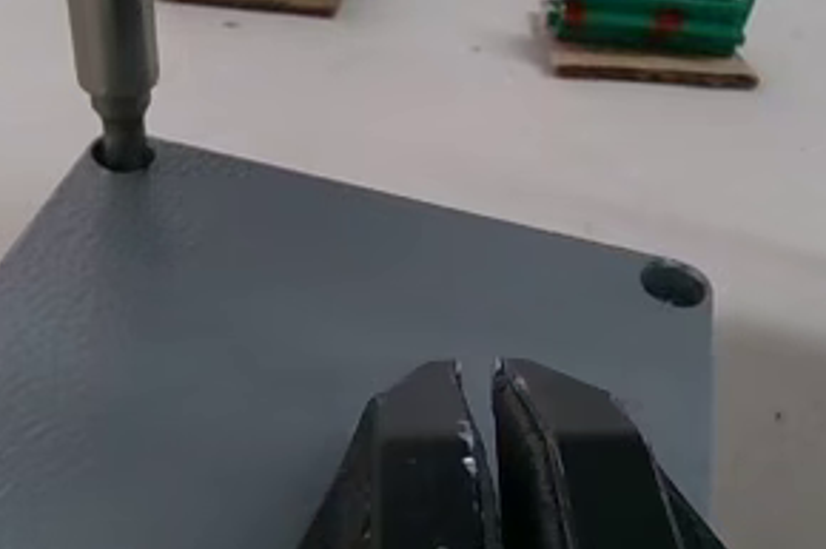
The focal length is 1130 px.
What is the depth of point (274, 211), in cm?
13.2
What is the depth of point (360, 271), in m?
0.126
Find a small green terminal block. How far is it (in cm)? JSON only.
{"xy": [628, 12], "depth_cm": 26.8}
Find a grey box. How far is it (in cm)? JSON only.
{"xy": [126, 425], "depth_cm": 10.7}
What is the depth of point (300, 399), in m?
0.112
